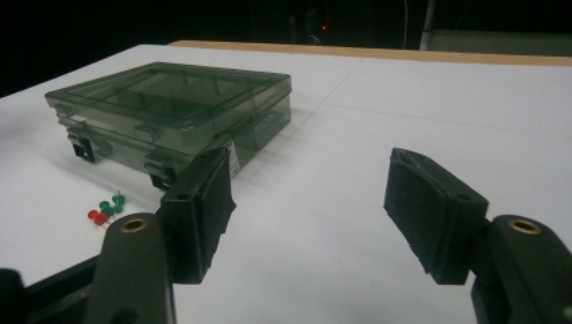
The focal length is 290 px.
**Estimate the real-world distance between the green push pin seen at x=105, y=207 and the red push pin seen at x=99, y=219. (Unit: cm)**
About 1.1cm

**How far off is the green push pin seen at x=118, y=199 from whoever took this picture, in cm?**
About 22.3cm

